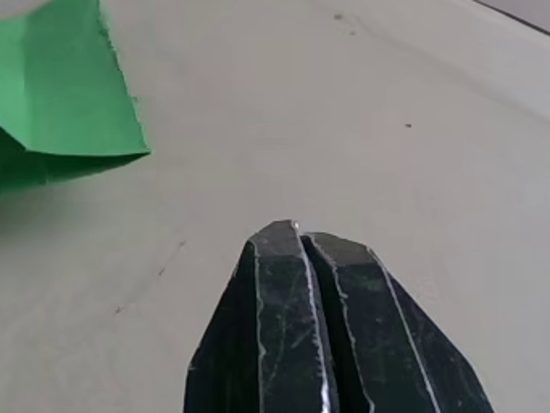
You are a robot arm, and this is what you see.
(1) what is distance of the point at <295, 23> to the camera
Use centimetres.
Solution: That's 27.4 centimetres.
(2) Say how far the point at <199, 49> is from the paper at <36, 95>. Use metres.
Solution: I get 0.074 metres.
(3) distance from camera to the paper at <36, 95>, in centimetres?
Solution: It's about 20.7 centimetres away.
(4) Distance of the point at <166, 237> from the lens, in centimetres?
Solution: The camera is 19.9 centimetres from the point at <166, 237>.
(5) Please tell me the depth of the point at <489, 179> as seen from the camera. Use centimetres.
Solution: Close to 22.5 centimetres.
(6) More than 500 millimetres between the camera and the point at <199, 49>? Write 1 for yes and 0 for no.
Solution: 0
